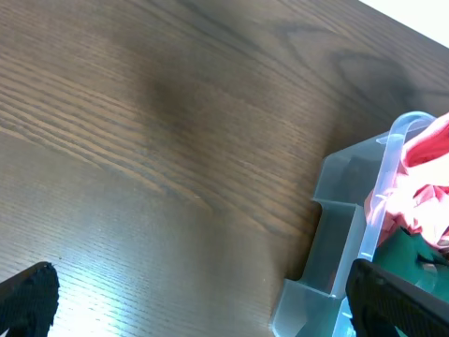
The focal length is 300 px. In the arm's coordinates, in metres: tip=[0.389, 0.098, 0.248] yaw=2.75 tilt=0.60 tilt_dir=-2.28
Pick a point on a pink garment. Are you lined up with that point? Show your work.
Pink garment: at (446, 164)
Going straight down, the gripper lands at: (146, 223)
Gap right in the image ≈ 0.230 m
Gap up in the image ≈ 0.057 m
Image right, in the arm's axes = (cos(yaw), sin(yaw)) = (cos(2.75), sin(2.75)) = (-0.924, 0.382)
Image up, in the arm's axes = (-sin(yaw), cos(yaw)) = (-0.382, -0.924)
Move = gap right × image right + gap up × image up = 0.230 × (-0.924, 0.382) + 0.057 × (-0.382, -0.924) = (-0.234, 0.035) m
Target = tip + move = (0.389, 0.098) + (-0.234, 0.035) = (0.155, 0.133) m
Length of the move = √((-0.234)² + 0.035²) = 0.237 m
Lined up (within 0.02 m)? 0.237 ≥ 0.02, so no
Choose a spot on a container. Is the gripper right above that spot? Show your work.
Container: at (312, 314)
Going straight down, the gripper lands at: (146, 223)
Gap right in the image ≈ 0.164 m
Gap up in the image ≈ -0.086 m
Image right, in the arm's axes = (cos(yaw), sin(yaw)) = (cos(2.75), sin(2.75)) = (-0.924, 0.382)
Image up, in the arm's axes = (-sin(yaw), cos(yaw)) = (-0.382, -0.924)
Move = gap right × image right + gap up × image up = 0.164 × (-0.924, 0.382) + (-0.086) × (-0.382, -0.924) = (-0.119, 0.142) m
Target = tip + move = (0.389, 0.098) + (-0.119, 0.142) = (0.270, 0.240) m
Length of the move = √((-0.119)² + 0.142²) = 0.185 m
Lined up (within 0.02 m)? 0.185 ≥ 0.02, so no
